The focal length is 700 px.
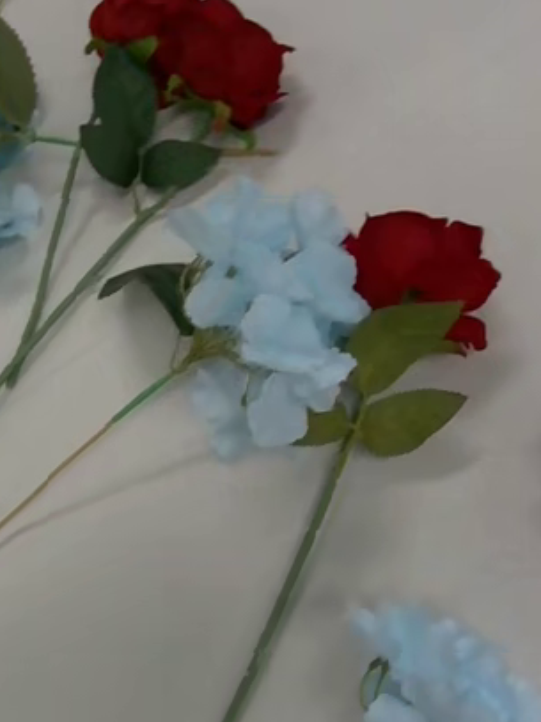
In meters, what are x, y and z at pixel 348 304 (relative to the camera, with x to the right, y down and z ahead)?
(0.037, -0.026, 0.338)

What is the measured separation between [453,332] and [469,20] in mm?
246

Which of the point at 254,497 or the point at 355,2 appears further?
the point at 355,2

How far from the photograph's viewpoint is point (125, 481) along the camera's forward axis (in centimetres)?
41.6

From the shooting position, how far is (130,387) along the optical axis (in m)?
0.44

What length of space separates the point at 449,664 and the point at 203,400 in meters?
0.22

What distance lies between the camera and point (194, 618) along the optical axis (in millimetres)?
372

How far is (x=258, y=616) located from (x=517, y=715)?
0.15 meters

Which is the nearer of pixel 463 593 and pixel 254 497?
pixel 463 593

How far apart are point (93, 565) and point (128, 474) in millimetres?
58

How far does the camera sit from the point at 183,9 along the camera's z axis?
477 millimetres

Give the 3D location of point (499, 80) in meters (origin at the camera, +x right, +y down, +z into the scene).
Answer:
(0.144, -0.176, 0.463)

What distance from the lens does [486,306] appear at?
40.3 centimetres

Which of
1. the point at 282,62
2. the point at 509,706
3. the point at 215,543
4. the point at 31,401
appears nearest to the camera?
the point at 509,706

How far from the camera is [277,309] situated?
0.31m

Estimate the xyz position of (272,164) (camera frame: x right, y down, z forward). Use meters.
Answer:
(0.001, -0.131, 0.484)

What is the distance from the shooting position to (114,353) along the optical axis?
455 mm

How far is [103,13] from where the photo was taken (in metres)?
0.51

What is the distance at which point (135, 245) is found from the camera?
0.49 meters

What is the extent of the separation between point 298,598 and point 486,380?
15.6 centimetres

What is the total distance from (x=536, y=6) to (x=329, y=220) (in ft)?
0.85

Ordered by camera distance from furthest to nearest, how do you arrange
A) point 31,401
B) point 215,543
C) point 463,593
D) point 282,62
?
point 282,62 > point 31,401 > point 215,543 > point 463,593

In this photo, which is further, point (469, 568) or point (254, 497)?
point (254, 497)
